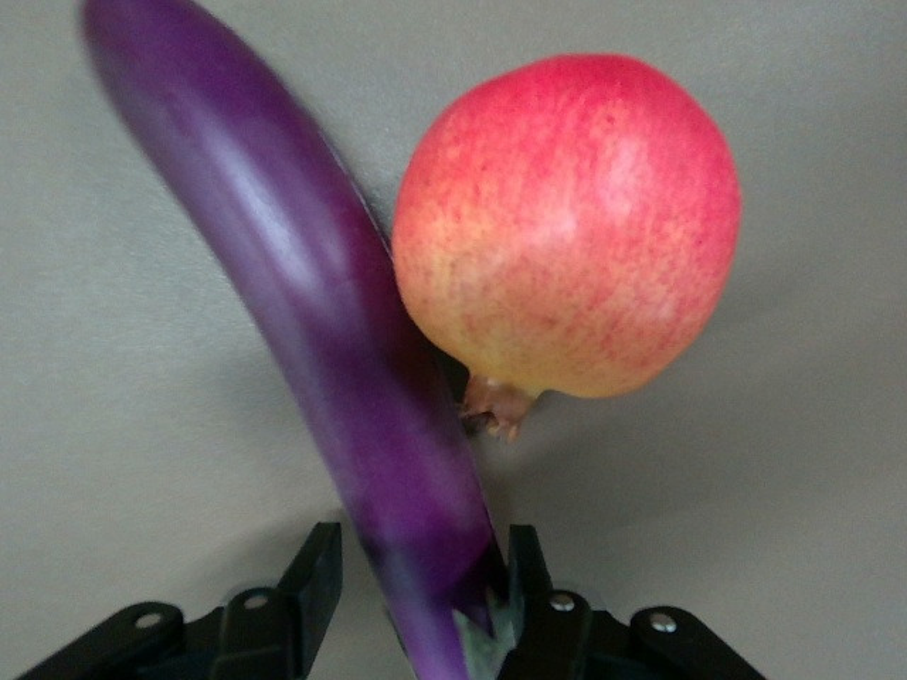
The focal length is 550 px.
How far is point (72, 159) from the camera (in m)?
0.152
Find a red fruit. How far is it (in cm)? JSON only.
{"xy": [569, 218], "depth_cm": 10.0}
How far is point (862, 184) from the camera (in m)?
0.175
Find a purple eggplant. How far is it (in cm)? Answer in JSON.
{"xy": [241, 155], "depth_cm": 12.4}
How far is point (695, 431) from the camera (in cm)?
17.9
